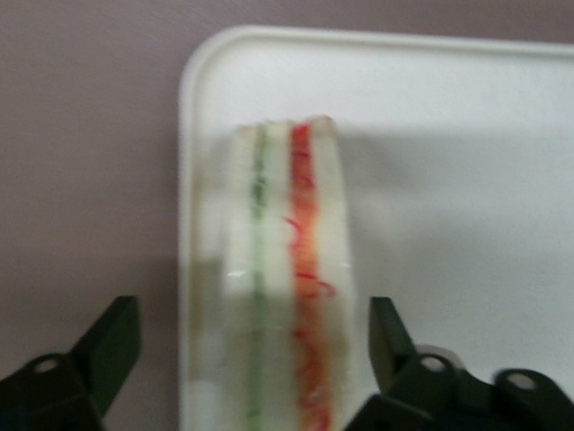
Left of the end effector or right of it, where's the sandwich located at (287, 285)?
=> right
